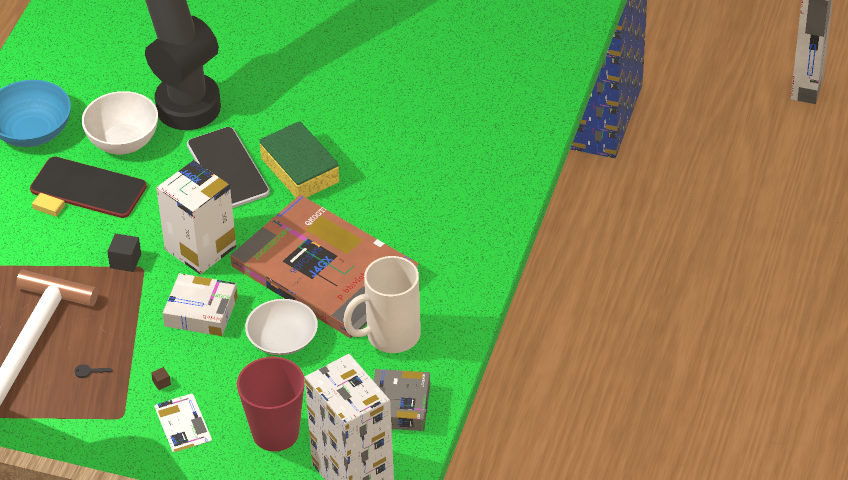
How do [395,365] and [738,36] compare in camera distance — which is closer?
[395,365]

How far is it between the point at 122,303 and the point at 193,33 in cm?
41.6

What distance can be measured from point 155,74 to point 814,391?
1.499m

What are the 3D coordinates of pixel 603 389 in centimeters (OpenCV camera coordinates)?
(32.1, 26.7, 470.3)

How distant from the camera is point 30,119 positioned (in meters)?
3.847

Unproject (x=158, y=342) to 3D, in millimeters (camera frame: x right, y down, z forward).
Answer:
(-358, 138, 3552)

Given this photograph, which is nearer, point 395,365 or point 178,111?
point 395,365

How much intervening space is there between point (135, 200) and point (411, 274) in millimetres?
463

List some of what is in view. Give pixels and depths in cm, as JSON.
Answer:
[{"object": "cup", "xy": [272, 401], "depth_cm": 344.1}, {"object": "key", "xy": [87, 370], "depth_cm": 351.6}]

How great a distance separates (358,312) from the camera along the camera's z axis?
355.1 centimetres

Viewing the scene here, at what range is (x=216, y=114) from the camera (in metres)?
3.838

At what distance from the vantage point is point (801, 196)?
197.58 inches

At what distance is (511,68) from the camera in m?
3.905

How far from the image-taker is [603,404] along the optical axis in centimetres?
467.9

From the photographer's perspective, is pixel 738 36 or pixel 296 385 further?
pixel 738 36

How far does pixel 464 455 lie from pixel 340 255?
1.063 m

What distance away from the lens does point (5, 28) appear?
5.392m

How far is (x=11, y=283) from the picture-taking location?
3.631 m
